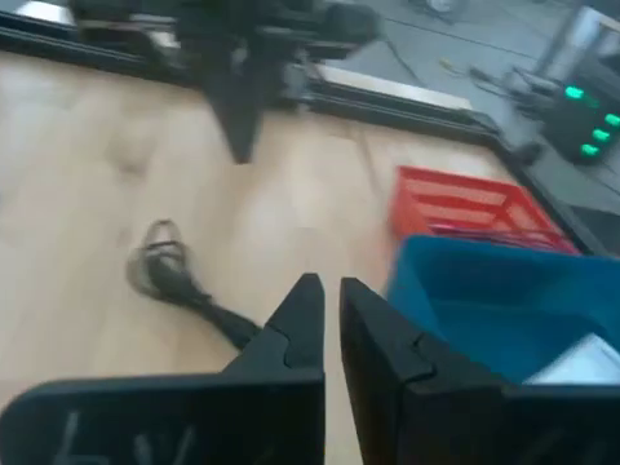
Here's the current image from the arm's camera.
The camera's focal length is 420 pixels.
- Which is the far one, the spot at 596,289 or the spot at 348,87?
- Of the spot at 596,289 and the spot at 348,87, the camera is farther from the spot at 348,87.
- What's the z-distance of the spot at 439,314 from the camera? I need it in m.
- The camera depth at the spot at 439,314 is 0.358 meters.
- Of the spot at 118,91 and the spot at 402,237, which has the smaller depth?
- The spot at 118,91 and the spot at 402,237 differ in depth, and the closer of them is the spot at 402,237.
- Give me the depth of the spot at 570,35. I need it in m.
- The estimated depth of the spot at 570,35 from the camera is 3.655 meters.
